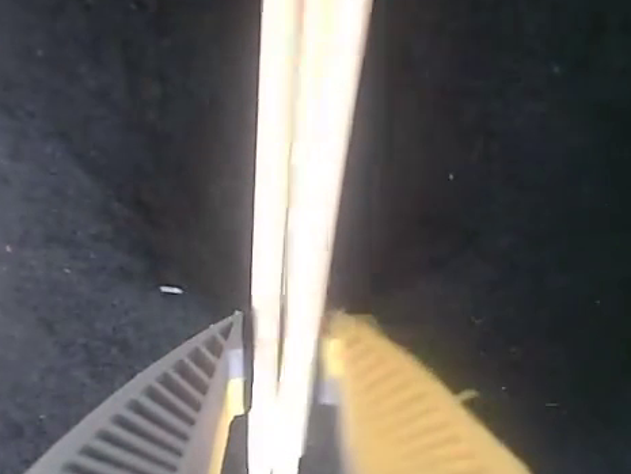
Does the spot at pixel (470,170) appear deeper in the image than the spot at pixel (166,455)?
yes
Does the spot at pixel (460,427) appear deeper in the image than the spot at pixel (440,84)?
no
Does the spot at pixel (360,304) appear deeper in the image than the spot at pixel (223,30)?
yes
How far into the scene is the spot at pixel (414,408), counting from the camera in cm?
10.0 centimeters
Between the spot at pixel (414,408) and the spot at pixel (470,170), how far is it in cm?
4.8 centimeters
